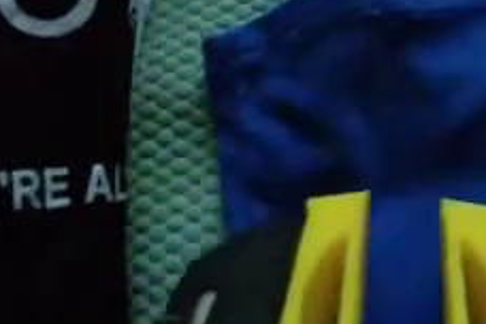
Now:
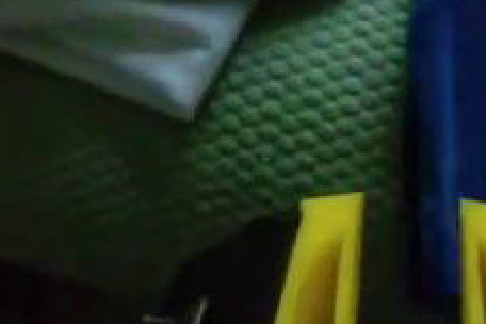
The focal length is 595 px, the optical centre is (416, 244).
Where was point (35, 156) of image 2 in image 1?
out of view
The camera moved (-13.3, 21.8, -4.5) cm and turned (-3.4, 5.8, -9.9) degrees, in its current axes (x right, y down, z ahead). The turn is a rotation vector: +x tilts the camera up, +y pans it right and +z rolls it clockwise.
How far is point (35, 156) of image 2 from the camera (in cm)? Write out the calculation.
Same point in image 1: out of view, so can't triangulate
Estimated depth ≈ 24.7 cm
